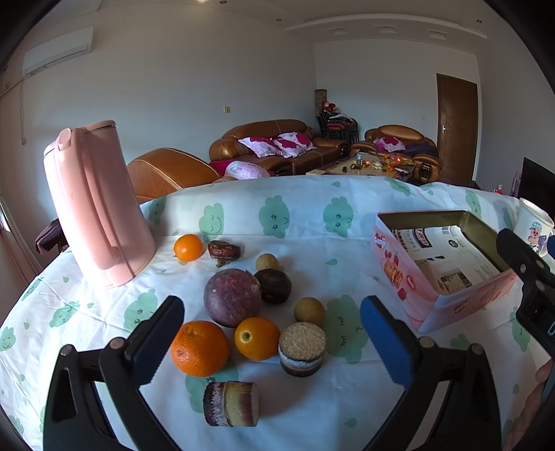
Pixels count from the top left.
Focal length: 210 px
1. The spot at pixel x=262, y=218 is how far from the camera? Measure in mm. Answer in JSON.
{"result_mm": 313}
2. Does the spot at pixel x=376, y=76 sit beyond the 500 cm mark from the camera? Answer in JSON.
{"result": false}
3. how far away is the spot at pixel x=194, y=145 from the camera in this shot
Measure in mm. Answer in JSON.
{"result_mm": 2296}
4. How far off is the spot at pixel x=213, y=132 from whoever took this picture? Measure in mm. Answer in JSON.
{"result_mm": 2436}
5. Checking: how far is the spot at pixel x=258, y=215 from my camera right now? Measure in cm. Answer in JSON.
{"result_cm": 31.2}
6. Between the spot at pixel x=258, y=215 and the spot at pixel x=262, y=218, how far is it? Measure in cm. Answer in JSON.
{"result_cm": 0.7}
